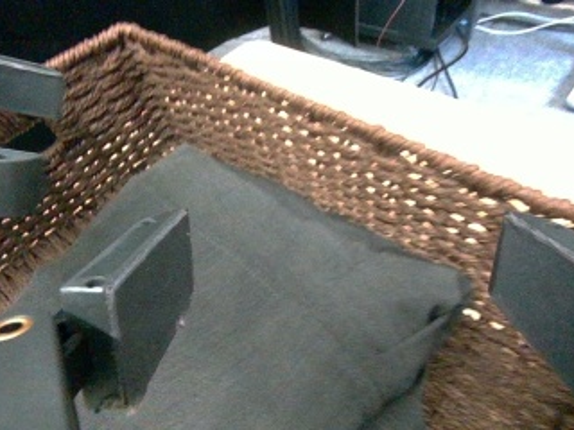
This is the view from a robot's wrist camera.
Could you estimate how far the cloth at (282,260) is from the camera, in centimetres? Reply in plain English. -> The camera sees the cloth at (282,260) at a depth of 22.7 cm.
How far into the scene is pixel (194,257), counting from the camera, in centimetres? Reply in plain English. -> Measured from the camera, pixel (194,257) is 23.8 cm away.
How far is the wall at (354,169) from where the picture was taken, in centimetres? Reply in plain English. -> From the viewpoint of this photo, the wall at (354,169) is 22.2 cm away.
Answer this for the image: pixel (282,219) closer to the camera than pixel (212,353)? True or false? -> False
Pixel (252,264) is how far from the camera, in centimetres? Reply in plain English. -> The picture puts pixel (252,264) at a depth of 22.9 cm.
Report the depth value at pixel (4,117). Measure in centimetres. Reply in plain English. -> The camera depth at pixel (4,117) is 26.5 cm.
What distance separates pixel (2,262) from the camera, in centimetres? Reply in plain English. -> The range from the camera to pixel (2,262) is 30.6 cm.
